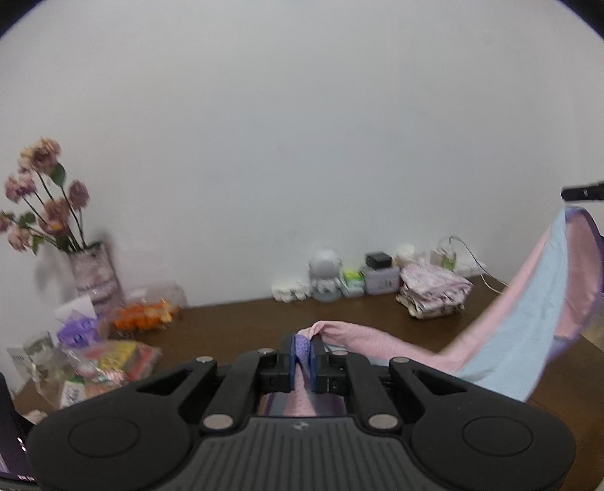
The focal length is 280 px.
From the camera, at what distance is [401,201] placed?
2.516ft

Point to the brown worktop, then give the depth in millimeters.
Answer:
(242, 325), 682 millimeters

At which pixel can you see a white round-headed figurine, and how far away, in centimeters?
(325,275), 75.1 centimeters

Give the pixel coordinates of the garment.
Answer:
(529, 325)

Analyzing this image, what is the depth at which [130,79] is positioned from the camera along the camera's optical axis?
54.7 centimetres

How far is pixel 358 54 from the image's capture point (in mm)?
598

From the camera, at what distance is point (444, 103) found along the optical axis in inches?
26.09

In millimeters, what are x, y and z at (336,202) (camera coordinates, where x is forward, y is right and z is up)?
(752, 94, 193)

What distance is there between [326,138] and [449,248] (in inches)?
19.96

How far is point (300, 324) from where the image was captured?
66.9 cm

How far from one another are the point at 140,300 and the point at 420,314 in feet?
2.444

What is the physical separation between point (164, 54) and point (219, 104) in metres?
0.252

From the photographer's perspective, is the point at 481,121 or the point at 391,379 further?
the point at 481,121

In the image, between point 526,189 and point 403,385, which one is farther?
point 526,189

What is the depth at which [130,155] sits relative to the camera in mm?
633

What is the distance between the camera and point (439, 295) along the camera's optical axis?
1.904 feet

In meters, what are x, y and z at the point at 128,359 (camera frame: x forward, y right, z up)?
(0.495, -0.368, -0.182)

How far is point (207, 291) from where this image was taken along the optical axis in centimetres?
80.2

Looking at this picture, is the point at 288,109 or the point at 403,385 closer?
the point at 403,385

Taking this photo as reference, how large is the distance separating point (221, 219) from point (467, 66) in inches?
36.84
